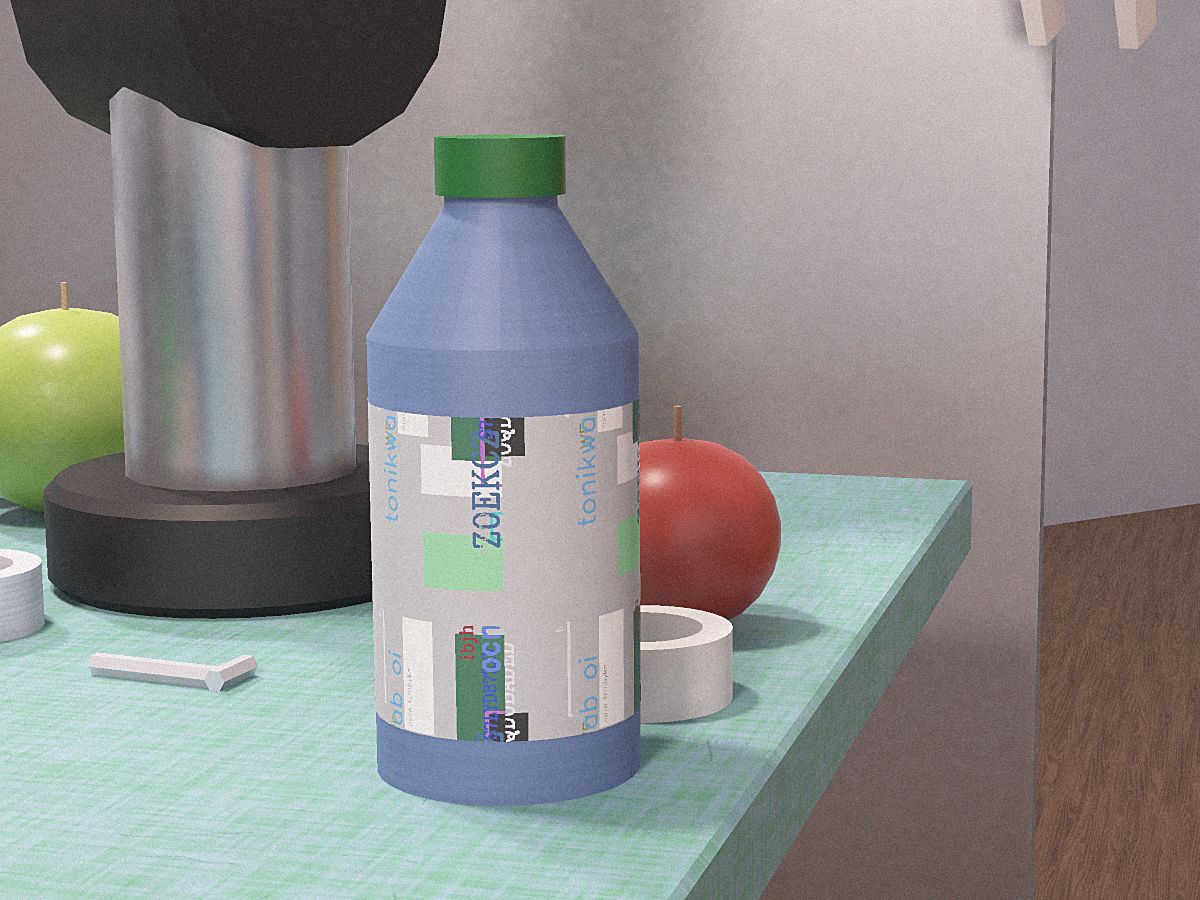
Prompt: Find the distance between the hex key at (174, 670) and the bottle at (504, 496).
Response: Just about 15.4 centimeters.

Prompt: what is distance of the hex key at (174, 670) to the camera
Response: Depth: 60.4 centimeters.

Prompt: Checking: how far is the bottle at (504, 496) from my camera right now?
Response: 49.1 centimeters or so.

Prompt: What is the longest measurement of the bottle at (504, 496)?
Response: Looks like 15.0 centimeters.

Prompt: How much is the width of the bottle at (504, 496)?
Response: The bottle at (504, 496): about 6.1 centimeters.

